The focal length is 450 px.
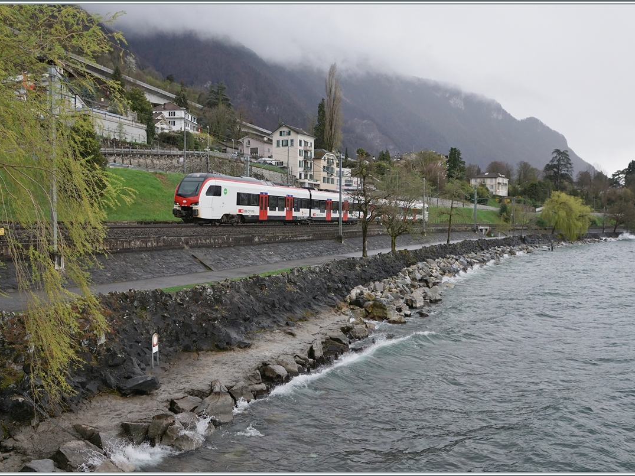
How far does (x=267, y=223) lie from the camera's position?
37187 millimetres

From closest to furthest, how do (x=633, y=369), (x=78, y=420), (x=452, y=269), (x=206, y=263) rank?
(x=78, y=420) < (x=633, y=369) < (x=206, y=263) < (x=452, y=269)

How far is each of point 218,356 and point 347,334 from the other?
511cm

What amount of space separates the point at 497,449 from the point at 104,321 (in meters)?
7.36

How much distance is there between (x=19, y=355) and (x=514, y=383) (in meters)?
11.4

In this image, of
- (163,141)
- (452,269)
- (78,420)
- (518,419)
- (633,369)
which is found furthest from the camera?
(163,141)

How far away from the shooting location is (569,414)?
33.2ft

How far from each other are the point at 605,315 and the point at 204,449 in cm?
2038

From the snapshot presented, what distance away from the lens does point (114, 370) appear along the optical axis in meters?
9.41

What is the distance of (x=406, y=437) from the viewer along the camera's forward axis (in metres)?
8.78

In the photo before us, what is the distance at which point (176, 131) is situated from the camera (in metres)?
77.9

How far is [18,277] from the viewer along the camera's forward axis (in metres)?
5.42

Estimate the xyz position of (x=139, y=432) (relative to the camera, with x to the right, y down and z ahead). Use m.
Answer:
(-3.05, 3.34, 7.75)

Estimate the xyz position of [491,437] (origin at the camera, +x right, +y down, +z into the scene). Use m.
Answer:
(3.45, 3.97, 8.91)

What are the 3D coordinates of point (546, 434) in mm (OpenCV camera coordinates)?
(4708, 4034, 9208)

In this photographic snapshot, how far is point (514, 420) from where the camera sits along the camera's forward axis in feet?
31.7

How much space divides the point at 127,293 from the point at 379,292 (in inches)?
504

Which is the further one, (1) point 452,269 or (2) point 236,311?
(1) point 452,269

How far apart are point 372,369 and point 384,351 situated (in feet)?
5.90

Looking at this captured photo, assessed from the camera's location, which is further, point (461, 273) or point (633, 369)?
point (461, 273)

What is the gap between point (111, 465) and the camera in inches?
271

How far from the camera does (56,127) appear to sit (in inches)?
230

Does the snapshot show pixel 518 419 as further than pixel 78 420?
Yes
